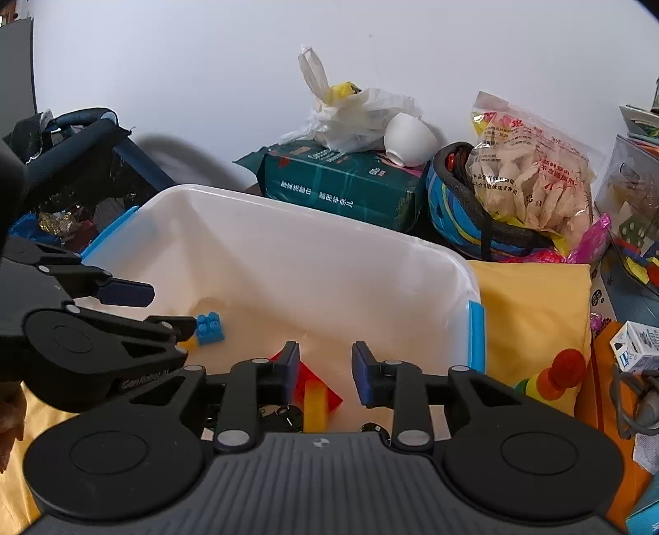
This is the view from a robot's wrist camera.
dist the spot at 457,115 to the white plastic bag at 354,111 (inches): 7.7
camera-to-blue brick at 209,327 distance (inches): 11.1
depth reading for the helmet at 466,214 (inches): 15.0
